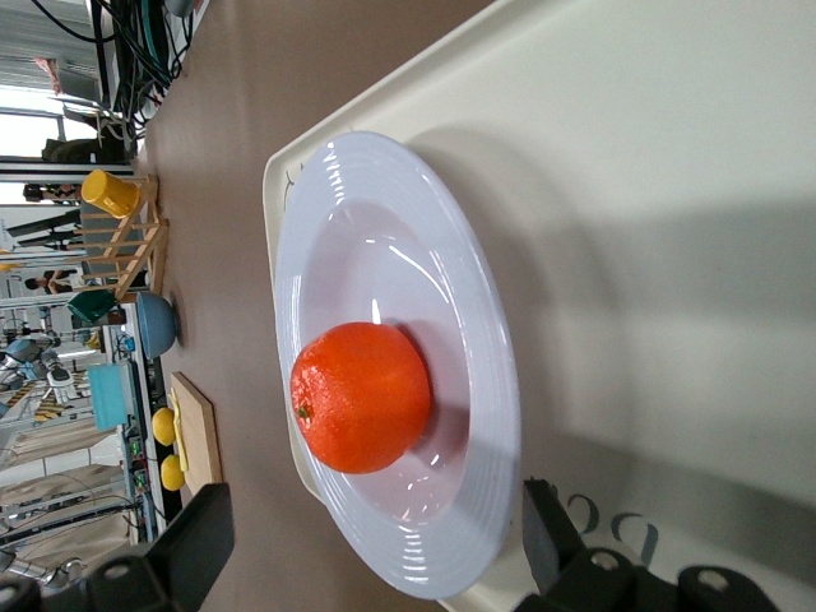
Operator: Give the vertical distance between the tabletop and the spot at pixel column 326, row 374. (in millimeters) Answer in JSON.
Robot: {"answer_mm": 63}
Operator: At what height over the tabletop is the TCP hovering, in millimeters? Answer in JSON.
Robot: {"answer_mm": 77}
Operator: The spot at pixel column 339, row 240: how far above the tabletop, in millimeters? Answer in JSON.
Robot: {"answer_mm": 27}
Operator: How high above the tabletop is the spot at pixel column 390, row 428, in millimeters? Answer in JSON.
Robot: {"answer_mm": 40}
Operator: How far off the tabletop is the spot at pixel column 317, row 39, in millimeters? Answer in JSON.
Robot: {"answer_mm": 0}
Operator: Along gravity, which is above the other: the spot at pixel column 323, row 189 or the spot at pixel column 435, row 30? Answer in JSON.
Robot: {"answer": "spot at pixel column 323, row 189"}
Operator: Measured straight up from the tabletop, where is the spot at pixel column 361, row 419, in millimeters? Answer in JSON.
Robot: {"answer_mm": 54}
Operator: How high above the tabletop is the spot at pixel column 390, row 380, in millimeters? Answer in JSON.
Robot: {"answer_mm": 37}
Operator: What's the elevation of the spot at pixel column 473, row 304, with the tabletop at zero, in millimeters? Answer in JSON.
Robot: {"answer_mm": 41}
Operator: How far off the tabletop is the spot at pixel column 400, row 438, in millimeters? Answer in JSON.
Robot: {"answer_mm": 34}
